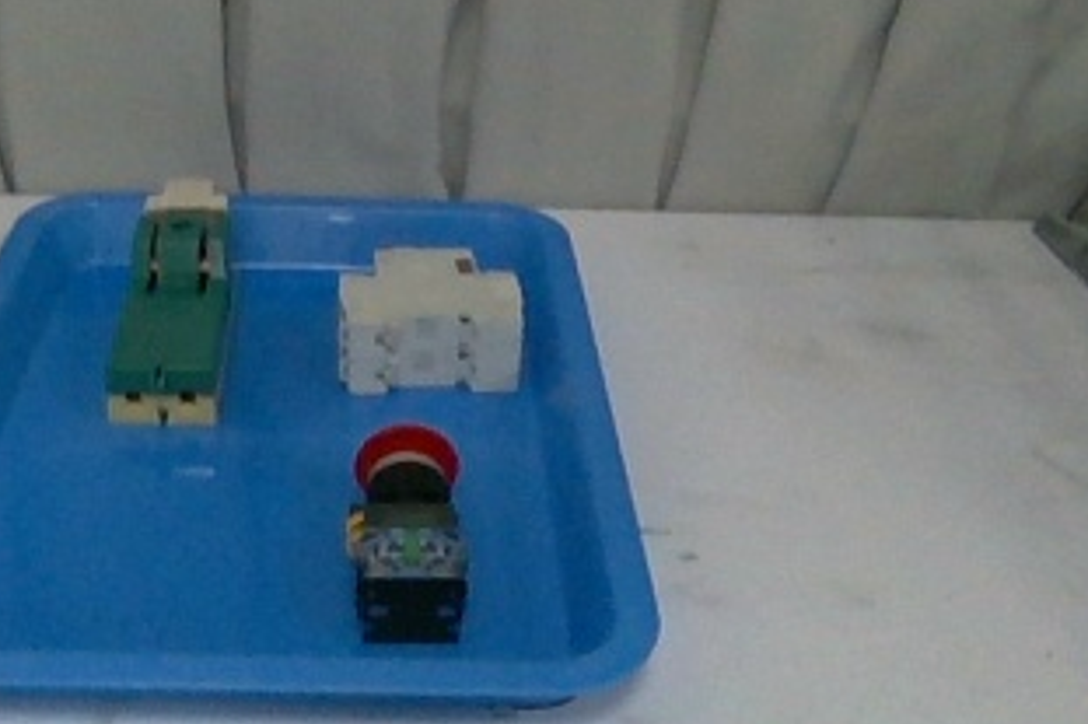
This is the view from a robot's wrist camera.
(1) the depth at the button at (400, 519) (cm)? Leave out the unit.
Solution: 46
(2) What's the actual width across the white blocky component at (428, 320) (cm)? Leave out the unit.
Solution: 7
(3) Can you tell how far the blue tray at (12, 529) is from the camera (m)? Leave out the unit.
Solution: 0.50
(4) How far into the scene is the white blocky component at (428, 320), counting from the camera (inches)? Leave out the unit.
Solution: 22
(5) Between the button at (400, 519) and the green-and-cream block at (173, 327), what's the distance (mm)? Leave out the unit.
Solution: 151
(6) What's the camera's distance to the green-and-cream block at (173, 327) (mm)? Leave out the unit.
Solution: 565
